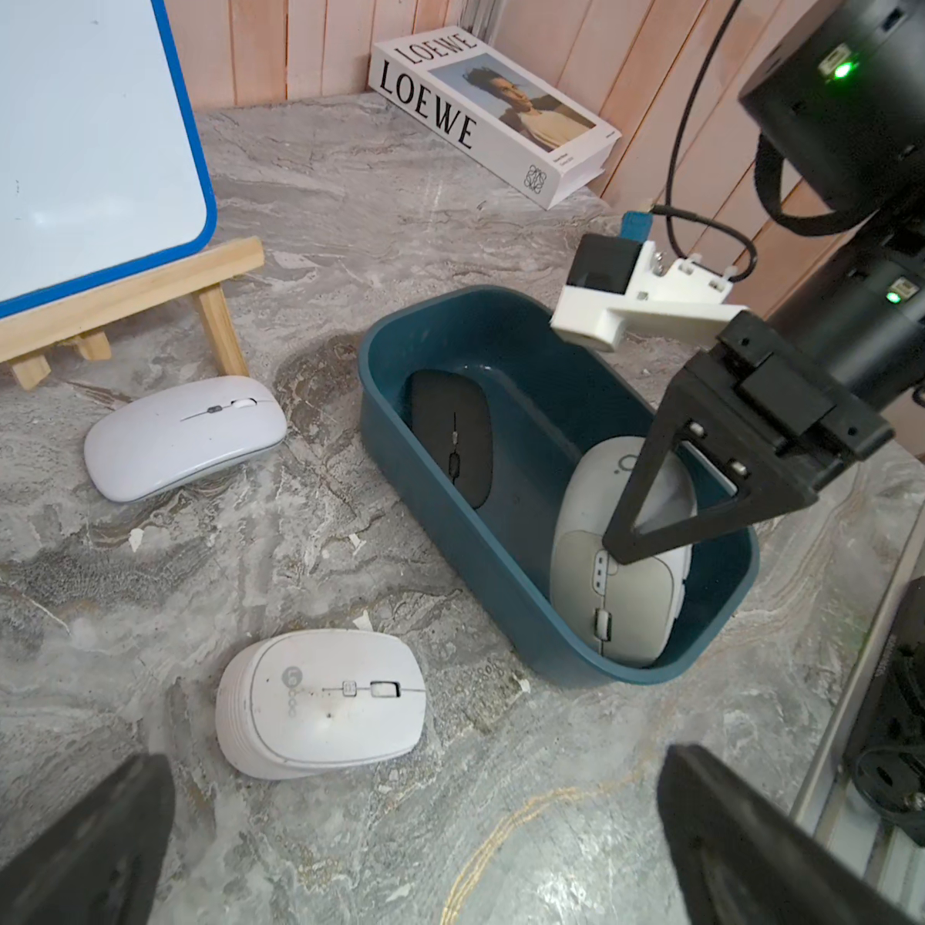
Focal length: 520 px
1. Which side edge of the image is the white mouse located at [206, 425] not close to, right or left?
right
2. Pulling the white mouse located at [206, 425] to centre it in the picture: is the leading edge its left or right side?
right
